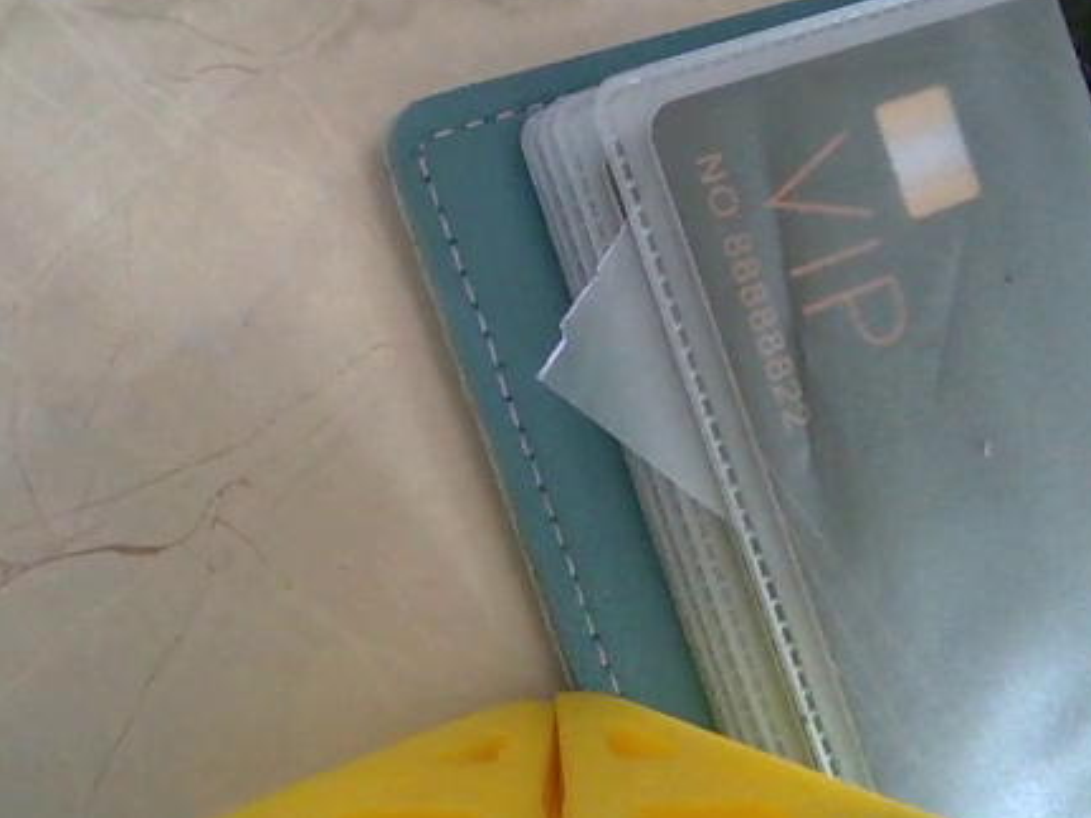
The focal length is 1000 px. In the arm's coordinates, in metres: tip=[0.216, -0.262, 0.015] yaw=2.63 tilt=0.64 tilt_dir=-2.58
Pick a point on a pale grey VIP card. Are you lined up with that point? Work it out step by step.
Pale grey VIP card: at (940, 393)
Going straight down, the gripper lands at: (549, 743)
Offset right in the image ≈ 0.030 m
Offset up in the image ≈ 0.032 m
Image right, in the arm's axes = (cos(yaw), sin(yaw)) = (cos(2.63), sin(2.63)) = (-0.872, 0.490)
Image up, in the arm's axes = (-sin(yaw), cos(yaw)) = (-0.490, -0.872)
Move = offset right · image right + offset up · image up = 0.030 · (-0.872, 0.490) + 0.032 · (-0.490, -0.872) = (-0.042, -0.013) m
Target = tip + move = (0.216, -0.262) + (-0.042, -0.013) = (0.174, -0.275) m
Length of the move = √((-0.042)² + (-0.013)²) = 0.044 m
Lined up (within 0.02 m)? 0.044 ≥ 0.02, so no
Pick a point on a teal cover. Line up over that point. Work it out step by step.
Teal cover: at (510, 393)
Going straight down, the gripper lands at: (549, 743)
Offset right in the image ≈ -0.005 m
Offset up in the image ≈ 0.033 m
Image right, in the arm's axes = (cos(yaw), sin(yaw)) = (cos(2.63), sin(2.63)) = (-0.872, 0.490)
Image up, in the arm's axes = (-sin(yaw), cos(yaw)) = (-0.490, -0.872)
Move = offset right · image right + offset up · image up = -0.005 · (-0.872, 0.490) + 0.033 · (-0.490, -0.872) = (-0.012, -0.031) m
Target = tip + move = (0.216, -0.262) + (-0.012, -0.031) = (0.204, -0.293) m
Length of the move = √((-0.012)² + (-0.031)²) = 0.033 m
Lined up before moving (within 0.02 m)? 0.033 ≥ 0.02, so no
